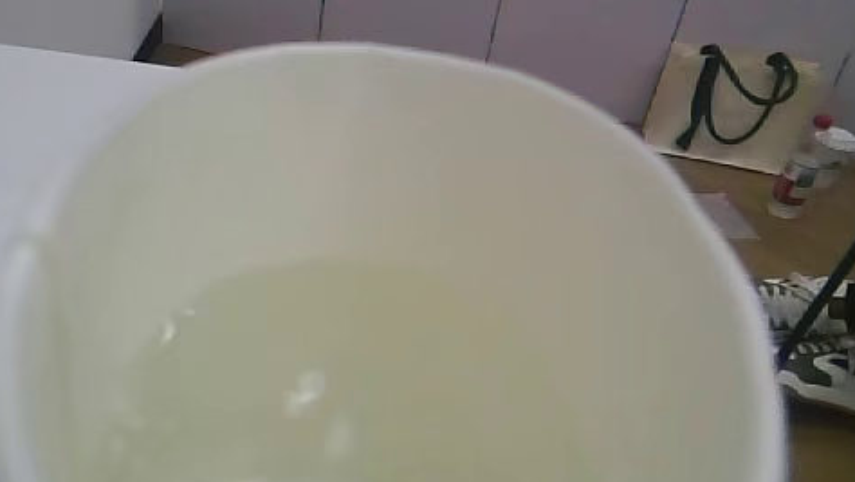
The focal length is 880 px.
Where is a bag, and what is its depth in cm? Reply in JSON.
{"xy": [740, 109], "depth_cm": 214.2}
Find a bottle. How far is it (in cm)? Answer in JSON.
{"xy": [796, 181], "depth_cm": 210.2}
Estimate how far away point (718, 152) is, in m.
2.19
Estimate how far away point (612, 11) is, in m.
2.08
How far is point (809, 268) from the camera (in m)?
1.84
